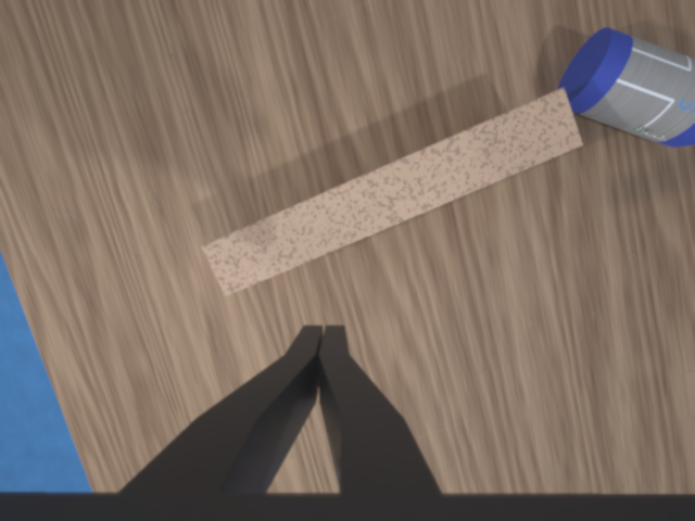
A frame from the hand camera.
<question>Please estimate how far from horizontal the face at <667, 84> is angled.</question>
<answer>11°</answer>
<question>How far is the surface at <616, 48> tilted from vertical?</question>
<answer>80°</answer>
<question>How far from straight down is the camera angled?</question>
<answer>8°</answer>
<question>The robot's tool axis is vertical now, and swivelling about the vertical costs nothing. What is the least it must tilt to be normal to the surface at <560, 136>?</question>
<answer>0°</answer>
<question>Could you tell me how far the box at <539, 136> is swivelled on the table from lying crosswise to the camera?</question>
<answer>23°</answer>
